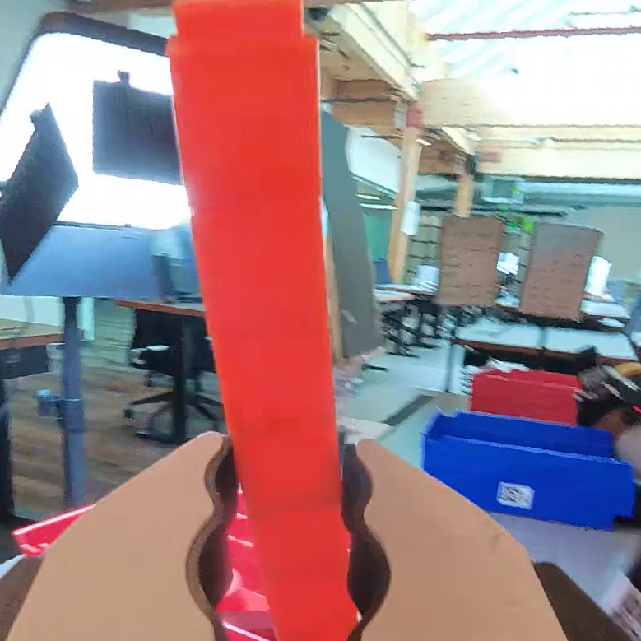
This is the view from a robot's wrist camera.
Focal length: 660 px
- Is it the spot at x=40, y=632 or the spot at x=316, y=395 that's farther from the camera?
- Between the spot at x=40, y=632 and the spot at x=316, y=395, the object deeper in the scene is the spot at x=316, y=395.
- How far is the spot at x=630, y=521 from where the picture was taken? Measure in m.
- The z-distance from the camera to the spot at x=630, y=521 is 0.936 m.
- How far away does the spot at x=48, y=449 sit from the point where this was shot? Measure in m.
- The distance from the camera to the spot at x=48, y=449 is 3.372 m.
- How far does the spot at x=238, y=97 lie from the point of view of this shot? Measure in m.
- As far as I can tell, the spot at x=238, y=97 is 0.103 m from the camera.
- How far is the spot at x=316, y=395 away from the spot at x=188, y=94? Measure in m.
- Straight-line distance, the spot at x=316, y=395 to the spot at x=188, y=94: 0.049 m.
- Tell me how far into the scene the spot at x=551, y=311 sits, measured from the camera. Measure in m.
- The spot at x=551, y=311 appears at a camera distance of 2.636 m.
